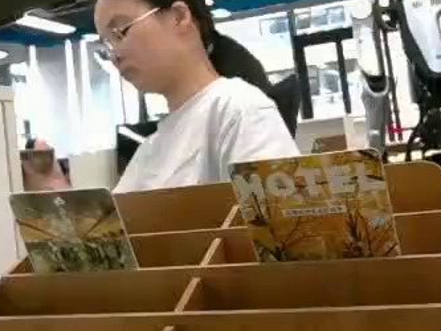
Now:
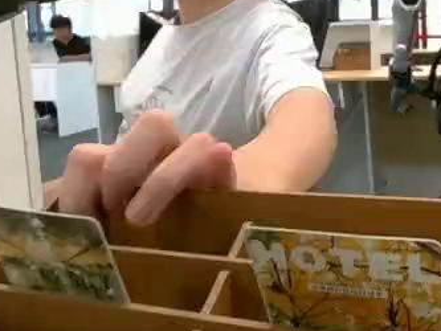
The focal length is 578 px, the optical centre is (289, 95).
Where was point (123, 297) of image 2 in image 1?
[133, 262]
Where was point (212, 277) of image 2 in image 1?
[208, 244]
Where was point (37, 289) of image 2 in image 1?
[58, 270]
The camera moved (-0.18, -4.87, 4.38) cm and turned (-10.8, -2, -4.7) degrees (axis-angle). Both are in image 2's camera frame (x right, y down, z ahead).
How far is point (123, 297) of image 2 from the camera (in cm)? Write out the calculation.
Match in image 1: (133, 262)
Lens distortion: small
Corrected for the turn = (133, 262) rotated by (10.8, 2, 4.7) degrees = (151, 136)
Parallax in y = 136 − 297 = -161 px
Pixels from centre = 136 − 95 = 41 px
Depth = (focal length × move down − pixels from centre × move ahead) ÷ parallax = (578 × (-4.87) − 41 × 4.38) ÷ (-161) = (-2814.86 − 179.58) ÷ (-161) = -2994.44 ÷ (-161) = 18.6 cm
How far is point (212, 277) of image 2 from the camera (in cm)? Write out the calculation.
Match in image 1: (208, 244)
Lens distortion: small
Corrected for the turn = (208, 244) rotated by (10.8, 2, 4.7) degrees = (223, 126)
Parallax in y = 126 − 277 = -151 px
Pixels from centre = 126 − 95 = 31 px
Depth = (focal length × move down − pixels from centre × move ahead) ÷ parallax = (578 × (-4.87) − 31 × 4.38) ÷ (-151) = (-2814.86 − 135.78) ÷ (-151) = -2950.64 ÷ (-151) = 19.5 cm
